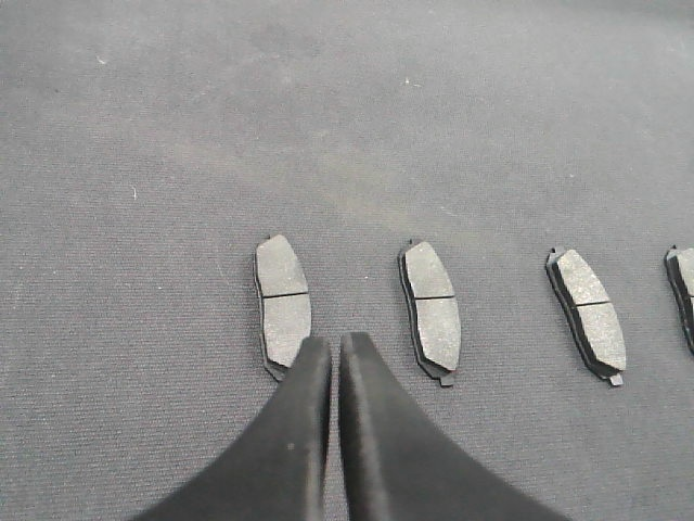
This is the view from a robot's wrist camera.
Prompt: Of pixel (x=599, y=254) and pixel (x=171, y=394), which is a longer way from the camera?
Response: pixel (x=599, y=254)

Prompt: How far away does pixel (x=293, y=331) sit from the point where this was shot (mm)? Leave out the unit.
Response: 361

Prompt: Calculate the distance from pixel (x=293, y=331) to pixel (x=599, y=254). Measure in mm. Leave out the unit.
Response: 281

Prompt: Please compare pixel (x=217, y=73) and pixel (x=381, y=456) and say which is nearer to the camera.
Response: pixel (x=381, y=456)

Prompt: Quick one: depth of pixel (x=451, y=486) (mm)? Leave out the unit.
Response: 64

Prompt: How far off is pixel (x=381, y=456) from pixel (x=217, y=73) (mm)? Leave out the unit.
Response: 466

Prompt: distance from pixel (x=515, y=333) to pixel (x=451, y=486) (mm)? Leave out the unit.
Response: 369

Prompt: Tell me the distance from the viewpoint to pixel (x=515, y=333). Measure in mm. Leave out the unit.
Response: 409

